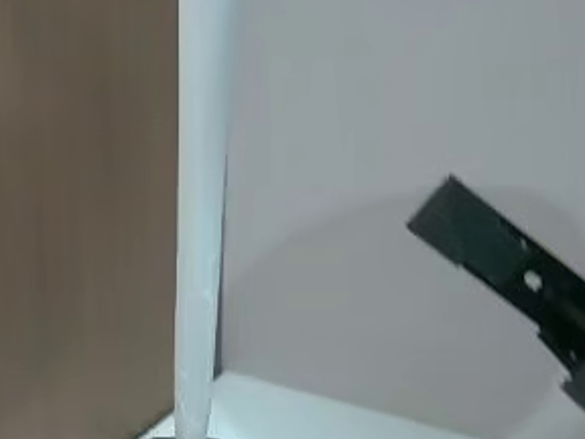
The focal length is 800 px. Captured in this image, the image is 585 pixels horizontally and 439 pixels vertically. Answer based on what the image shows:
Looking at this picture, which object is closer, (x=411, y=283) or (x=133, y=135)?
(x=133, y=135)

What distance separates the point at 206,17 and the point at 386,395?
2.277 ft

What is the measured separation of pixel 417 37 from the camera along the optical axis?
0.688 meters

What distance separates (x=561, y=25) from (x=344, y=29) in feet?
0.549

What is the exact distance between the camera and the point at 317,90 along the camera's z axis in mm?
733

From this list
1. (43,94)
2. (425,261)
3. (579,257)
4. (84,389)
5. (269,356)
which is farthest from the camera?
(269,356)

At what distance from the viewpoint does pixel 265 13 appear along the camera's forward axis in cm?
72.9

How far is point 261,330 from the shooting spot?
0.825 m

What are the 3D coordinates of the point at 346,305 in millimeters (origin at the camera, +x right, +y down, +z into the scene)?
(49, 84, 782)

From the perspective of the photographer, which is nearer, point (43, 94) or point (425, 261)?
point (43, 94)

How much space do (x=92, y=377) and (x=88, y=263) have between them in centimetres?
10.1

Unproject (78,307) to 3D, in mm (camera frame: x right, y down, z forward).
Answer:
(-170, 70, 616)

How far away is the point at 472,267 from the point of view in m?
0.234

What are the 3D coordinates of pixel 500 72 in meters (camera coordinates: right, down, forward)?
(0.159, -0.113, 0.672)

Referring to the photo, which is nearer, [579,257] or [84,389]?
[84,389]

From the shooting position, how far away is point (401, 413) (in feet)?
2.586

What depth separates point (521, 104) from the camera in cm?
67.4

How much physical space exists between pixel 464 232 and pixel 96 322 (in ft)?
1.534

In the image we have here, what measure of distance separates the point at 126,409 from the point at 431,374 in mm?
284

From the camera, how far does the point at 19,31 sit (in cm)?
51.2

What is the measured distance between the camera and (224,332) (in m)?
0.845

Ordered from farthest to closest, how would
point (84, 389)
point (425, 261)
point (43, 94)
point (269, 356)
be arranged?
point (269, 356)
point (425, 261)
point (84, 389)
point (43, 94)

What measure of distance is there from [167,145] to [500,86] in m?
0.272
